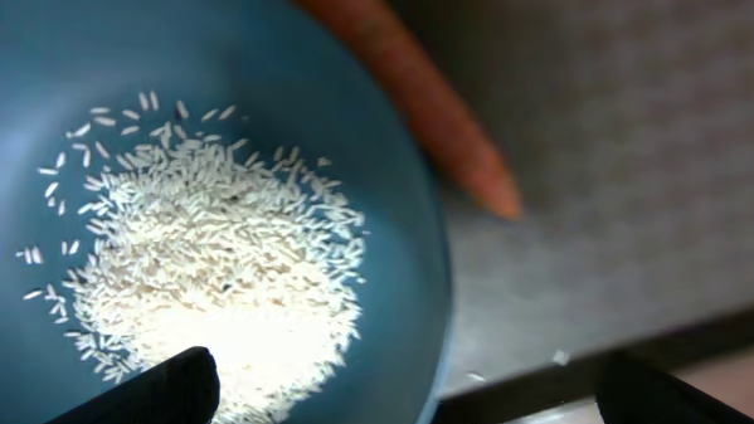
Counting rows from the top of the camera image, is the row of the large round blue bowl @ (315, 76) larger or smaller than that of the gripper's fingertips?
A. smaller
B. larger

A

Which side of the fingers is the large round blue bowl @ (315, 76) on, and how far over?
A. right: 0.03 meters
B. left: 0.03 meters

B

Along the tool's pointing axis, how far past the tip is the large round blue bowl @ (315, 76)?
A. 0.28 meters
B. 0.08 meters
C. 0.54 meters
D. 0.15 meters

B

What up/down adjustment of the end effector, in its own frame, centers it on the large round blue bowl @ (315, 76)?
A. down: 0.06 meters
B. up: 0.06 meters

B

